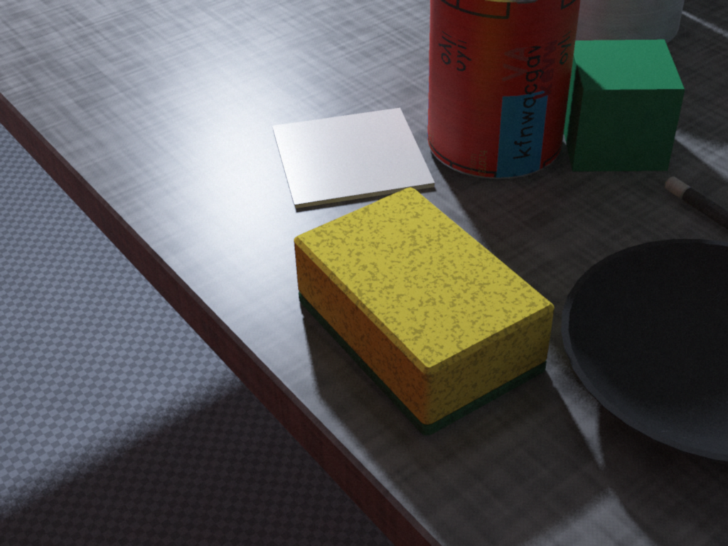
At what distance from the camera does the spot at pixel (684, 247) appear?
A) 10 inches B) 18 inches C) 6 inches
B) 18 inches
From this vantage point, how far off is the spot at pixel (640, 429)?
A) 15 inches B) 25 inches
A) 15 inches
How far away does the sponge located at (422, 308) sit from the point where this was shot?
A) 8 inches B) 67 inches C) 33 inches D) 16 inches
D) 16 inches
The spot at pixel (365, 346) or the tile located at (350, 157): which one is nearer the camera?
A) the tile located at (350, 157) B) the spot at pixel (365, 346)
B) the spot at pixel (365, 346)
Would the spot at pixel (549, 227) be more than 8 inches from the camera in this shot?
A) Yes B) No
A) Yes
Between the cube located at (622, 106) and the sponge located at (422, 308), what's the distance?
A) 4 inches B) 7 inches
B) 7 inches
